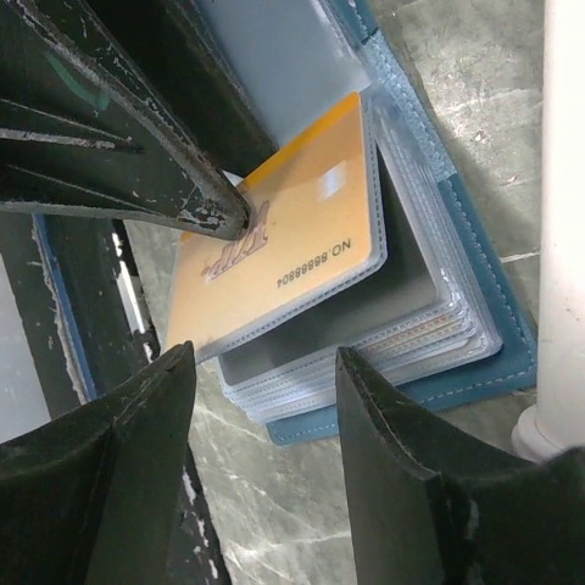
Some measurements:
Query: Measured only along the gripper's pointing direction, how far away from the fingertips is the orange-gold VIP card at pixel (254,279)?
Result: 0.4 inches
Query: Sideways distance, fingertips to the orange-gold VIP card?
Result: left by 0.1 inches
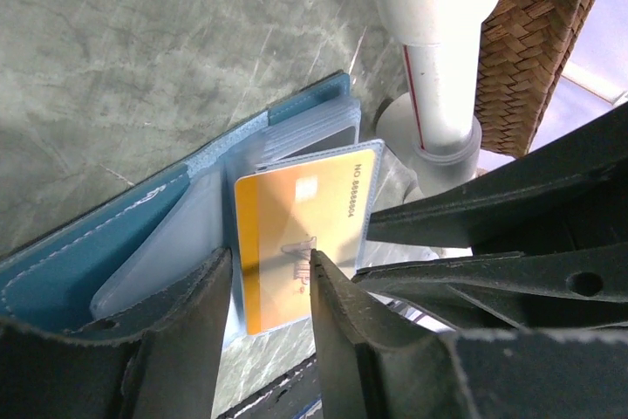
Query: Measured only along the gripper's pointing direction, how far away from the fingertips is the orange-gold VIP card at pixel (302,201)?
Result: 0.4 inches
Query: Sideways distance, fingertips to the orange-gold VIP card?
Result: right by 0.5 inches
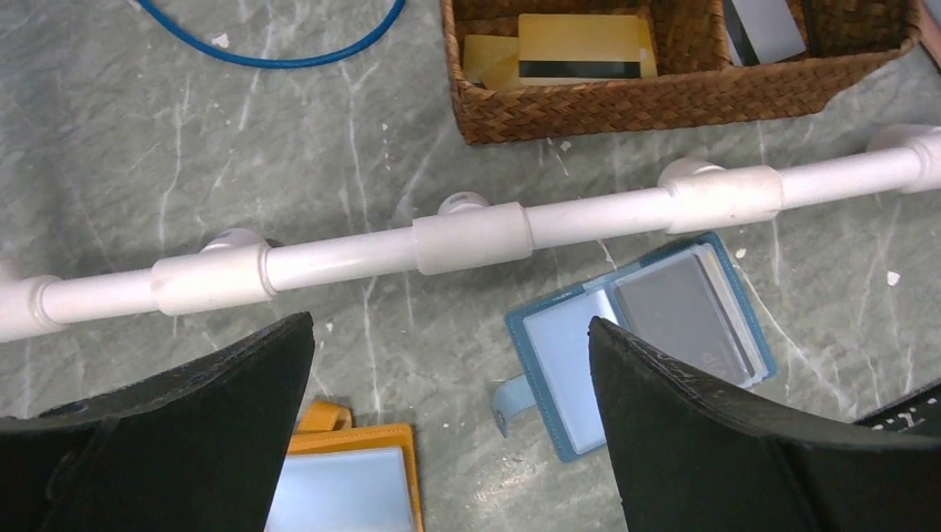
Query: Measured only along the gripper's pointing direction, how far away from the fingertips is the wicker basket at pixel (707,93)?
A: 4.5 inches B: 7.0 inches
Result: B
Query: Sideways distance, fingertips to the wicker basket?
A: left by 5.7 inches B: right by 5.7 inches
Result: B
